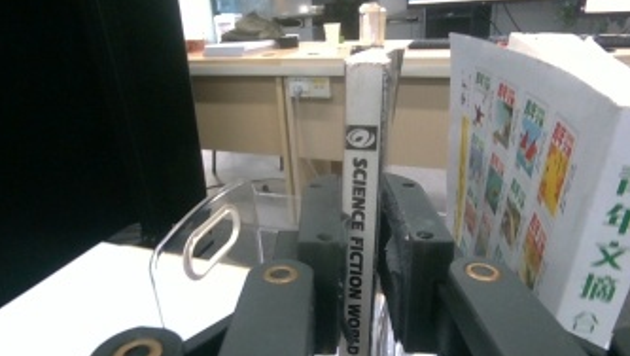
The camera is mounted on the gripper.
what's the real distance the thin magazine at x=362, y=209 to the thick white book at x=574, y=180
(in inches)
3.1 in
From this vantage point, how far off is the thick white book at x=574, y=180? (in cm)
12.3 cm
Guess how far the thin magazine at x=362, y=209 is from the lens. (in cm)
8.7 cm
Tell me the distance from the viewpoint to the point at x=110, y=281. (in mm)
489 mm
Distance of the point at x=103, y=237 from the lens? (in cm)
156.6 cm
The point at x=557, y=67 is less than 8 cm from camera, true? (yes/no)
no
